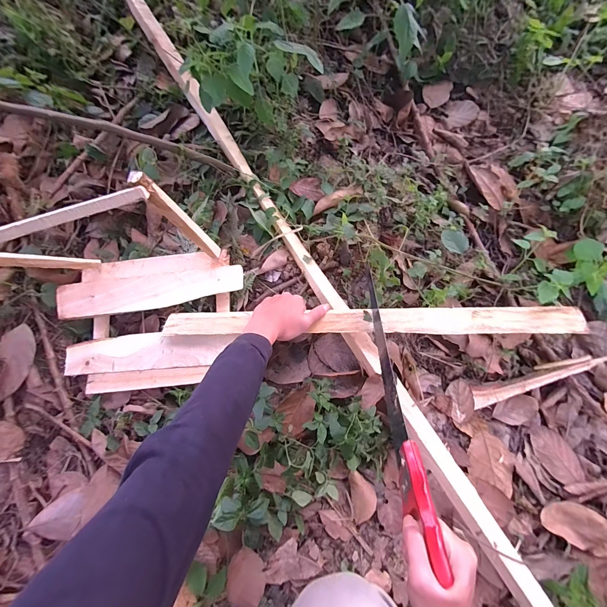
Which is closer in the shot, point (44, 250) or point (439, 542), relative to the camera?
point (439, 542)

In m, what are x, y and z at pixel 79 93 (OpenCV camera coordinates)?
(-0.516, -0.484, 0.701)

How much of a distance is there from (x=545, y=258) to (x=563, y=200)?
136 mm

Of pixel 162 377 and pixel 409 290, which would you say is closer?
pixel 162 377

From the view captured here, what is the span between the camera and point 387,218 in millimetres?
676

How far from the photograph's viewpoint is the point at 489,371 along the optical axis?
623 millimetres

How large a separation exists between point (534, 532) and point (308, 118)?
967mm

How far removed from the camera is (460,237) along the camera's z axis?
2.090 ft

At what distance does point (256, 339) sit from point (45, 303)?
0.447m

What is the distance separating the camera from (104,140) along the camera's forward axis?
69.8cm

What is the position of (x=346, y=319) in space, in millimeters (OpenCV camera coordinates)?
(79, 30, 557)

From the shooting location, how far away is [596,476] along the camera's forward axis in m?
0.578

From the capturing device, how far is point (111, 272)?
59.6cm

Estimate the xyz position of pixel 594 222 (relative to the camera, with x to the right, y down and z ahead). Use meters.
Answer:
(0.647, -0.179, 0.677)

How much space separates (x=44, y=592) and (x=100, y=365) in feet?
1.510

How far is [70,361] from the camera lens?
1.880ft

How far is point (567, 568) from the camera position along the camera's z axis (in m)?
0.518

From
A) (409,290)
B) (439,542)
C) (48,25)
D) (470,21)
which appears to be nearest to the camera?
(439,542)

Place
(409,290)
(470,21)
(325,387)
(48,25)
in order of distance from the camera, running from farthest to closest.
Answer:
(470,21), (48,25), (409,290), (325,387)

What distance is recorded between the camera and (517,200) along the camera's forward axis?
0.714 meters

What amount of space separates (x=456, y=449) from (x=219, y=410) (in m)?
0.495

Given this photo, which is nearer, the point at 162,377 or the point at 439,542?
the point at 439,542

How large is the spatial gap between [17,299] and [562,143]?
48.55 inches
